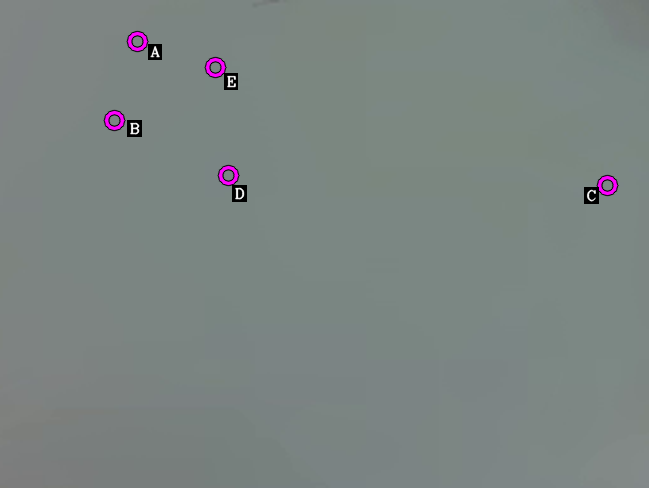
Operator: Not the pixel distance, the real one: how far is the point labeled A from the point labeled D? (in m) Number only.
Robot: 0.055
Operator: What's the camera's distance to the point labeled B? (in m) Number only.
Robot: 0.438
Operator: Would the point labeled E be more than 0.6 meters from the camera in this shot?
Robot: no
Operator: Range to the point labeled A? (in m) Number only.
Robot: 0.452
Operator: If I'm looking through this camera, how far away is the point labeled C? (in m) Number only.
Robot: 0.419
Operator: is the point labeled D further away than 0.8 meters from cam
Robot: no
